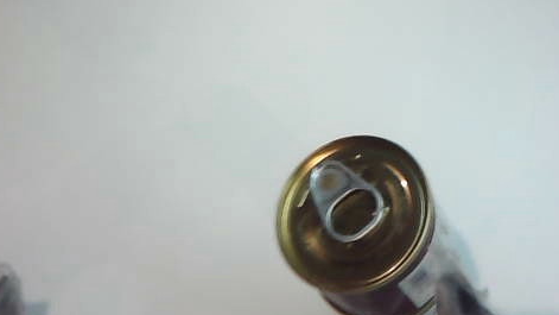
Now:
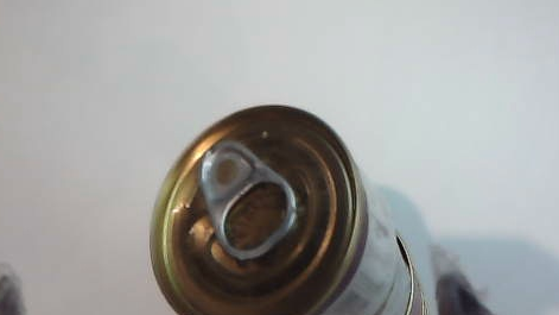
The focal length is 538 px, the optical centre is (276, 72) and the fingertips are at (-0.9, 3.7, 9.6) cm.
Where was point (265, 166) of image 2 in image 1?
[359, 178]
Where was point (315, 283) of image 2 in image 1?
[396, 260]
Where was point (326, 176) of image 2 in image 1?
[405, 187]
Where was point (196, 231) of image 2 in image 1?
[307, 222]
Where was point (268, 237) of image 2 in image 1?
[363, 227]
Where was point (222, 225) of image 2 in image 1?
[328, 217]
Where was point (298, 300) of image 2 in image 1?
[383, 270]
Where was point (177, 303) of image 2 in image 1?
[294, 270]
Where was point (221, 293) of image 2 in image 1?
[327, 264]
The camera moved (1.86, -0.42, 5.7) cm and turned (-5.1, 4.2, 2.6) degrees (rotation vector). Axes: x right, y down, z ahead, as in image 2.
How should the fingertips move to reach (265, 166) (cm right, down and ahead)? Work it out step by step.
Match in image 1: (359, 178)
Lens distortion: small
Without the rotation = (359, 178) rotated by (5.1, -4.2, -2.6) degrees = (322, 125)
Disparity in x = 322 - 265 = 57 px
Pixels from centre = 322 - 276 = 46 px
Depth = (focal length · move right - pixels from centre · move ahead) / disparity = (538 · 1.86 - 46 · 5.7) / 57 = (1000.68 - 262.2) / 57 = 738.48 / 57 = 13.0 cm
Right of the camera = (x - centre x) · depth / focal length = (265 - 276) · 13.0 / 538 = -0.3 cm
Down from the camera = (y - centre y) · depth / focal length = (166 - 72) · 13.0 / 538 = 2.3 cm
Offset = (right, down, depth) - fingertips = (-0.3, 2.3, 13.0) - (-0.9, 3.7, 9.6) = (0.6, -1.4, 3.4) cm
Between the fingers? no
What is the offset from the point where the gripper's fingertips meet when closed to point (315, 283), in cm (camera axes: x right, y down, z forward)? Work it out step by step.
Match in image 1: (396, 260)
Lens distortion: small
Without the rotation = (396, 260) rotated by (5.1, -4.2, -2.6) degrees = (360, 201)
Disparity in y = 201 - 283 = -82 px
Pixels from centre = 201 - 72 = 129 px
Depth = (focal length · move down - pixels from centre · move ahead) / disparity = (538 · (-0.42) - 129 · 5.7) / (-82) = (-225.96 - 735.3) / (-82) = -961.26 / (-82) = 11.7 cm
Right of the camera = (x - centre x) · depth / focal length = (315 - 276) · 11.7 / 538 = 0.8 cm
Down from the camera = (y - centre y) · depth / focal length = (283 - 72) · 11.7 / 538 = 4.6 cm
Offset = (right, down, depth) - fingertips = (0.8, 4.6, 11.7) - (-0.9, 3.7, 9.6) = (1.7, 0.9, 2.1) cm
Between the fingers? no
